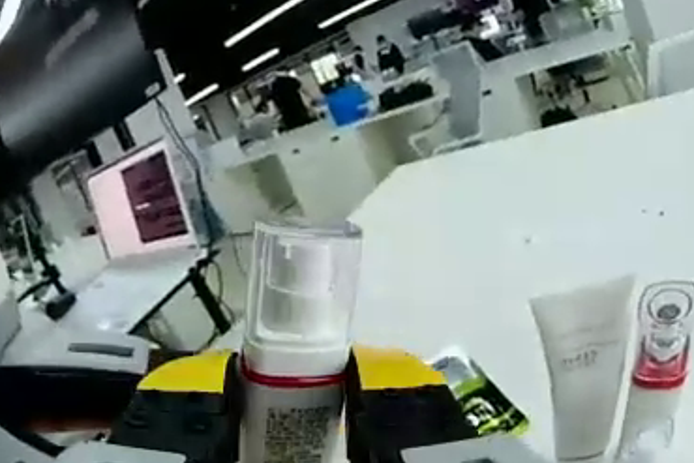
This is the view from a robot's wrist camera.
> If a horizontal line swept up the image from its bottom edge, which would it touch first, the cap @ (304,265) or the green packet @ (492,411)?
the green packet
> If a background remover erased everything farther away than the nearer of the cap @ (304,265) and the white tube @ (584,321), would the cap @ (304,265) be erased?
no
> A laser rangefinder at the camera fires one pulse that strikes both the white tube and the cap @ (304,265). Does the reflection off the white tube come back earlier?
no
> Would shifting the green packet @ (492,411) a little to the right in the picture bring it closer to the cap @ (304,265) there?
no
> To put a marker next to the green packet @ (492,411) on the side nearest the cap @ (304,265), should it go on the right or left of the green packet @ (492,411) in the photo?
left
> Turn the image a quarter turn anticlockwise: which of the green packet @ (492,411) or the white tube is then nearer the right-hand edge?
the green packet
